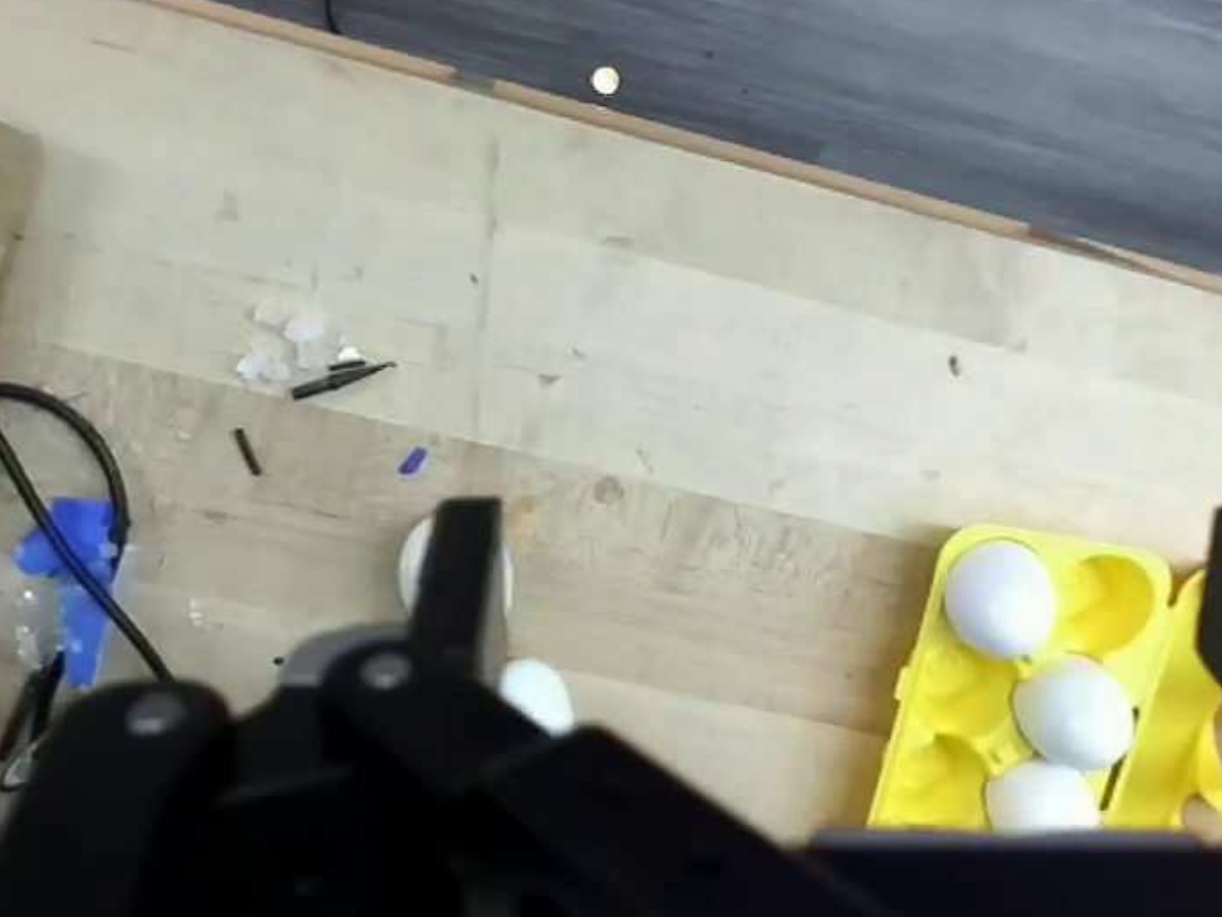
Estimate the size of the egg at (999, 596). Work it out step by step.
Physical size ~ 4.6 cm
Edges: (999, 540), (999, 655)
Apparent size = 655 - 540 = 115 px
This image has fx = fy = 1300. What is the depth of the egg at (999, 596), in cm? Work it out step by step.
Distance = focal length * physical size / apparent size = 1300 * 4.6 / 115 = 52.0 cm
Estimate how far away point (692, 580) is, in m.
0.565
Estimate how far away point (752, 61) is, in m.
1.428
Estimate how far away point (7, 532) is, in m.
0.533
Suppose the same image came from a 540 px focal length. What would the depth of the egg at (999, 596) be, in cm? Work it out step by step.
Distance = focal length * physical size / apparent size = 540 * 4.6 / 115 = 21.6 cm
